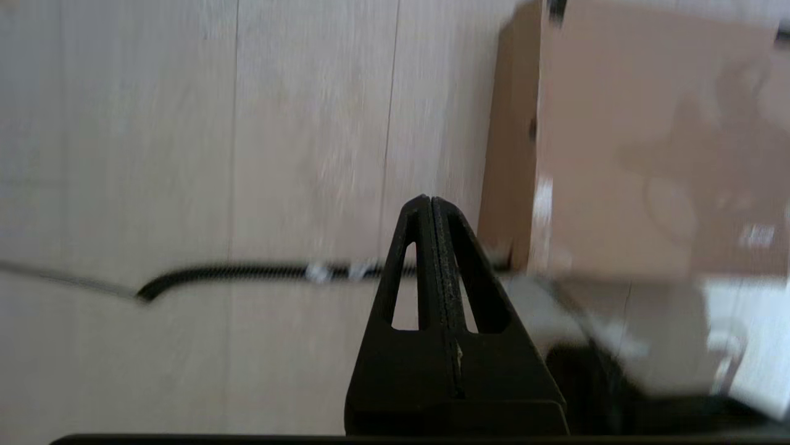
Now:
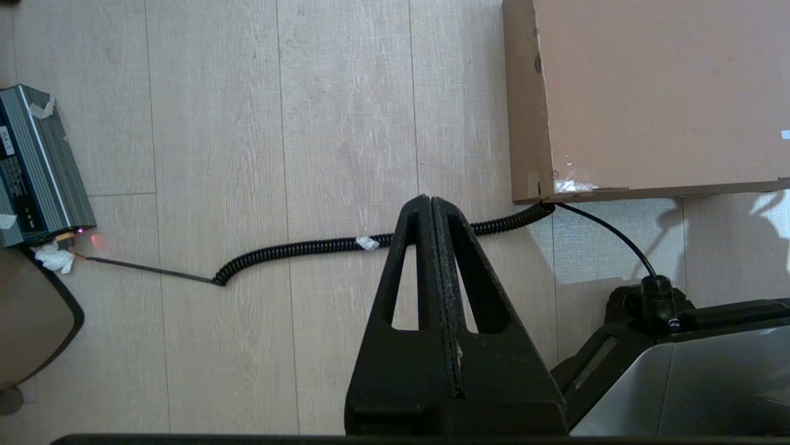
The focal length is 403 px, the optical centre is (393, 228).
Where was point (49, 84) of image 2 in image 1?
out of view
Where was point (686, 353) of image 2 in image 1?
out of view
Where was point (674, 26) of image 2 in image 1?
[670, 107]
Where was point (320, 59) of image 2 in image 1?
[286, 57]
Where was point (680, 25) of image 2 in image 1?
[675, 107]
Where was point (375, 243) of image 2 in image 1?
[327, 277]
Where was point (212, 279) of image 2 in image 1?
[136, 293]
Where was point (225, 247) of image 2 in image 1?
[153, 260]
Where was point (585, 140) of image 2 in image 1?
[564, 219]
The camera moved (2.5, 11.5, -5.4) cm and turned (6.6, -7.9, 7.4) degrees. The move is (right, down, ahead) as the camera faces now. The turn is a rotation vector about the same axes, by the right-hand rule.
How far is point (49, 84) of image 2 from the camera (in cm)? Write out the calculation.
In image 1: out of view, so can't triangulate
Depth by eye ≈ 62.3 cm
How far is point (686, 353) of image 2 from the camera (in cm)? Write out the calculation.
In image 1: out of view, so can't triangulate
Depth by eye ≈ 38.1 cm
